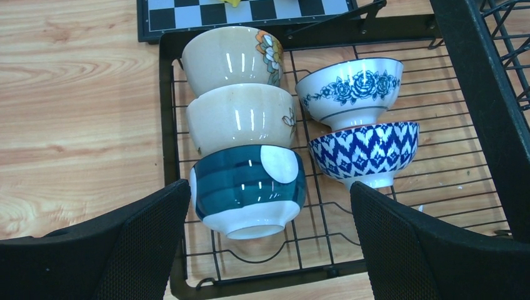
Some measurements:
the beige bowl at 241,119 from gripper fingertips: 10.4 cm.
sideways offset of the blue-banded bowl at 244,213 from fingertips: Left 2.1 cm.
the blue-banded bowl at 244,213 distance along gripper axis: 2.2 cm.
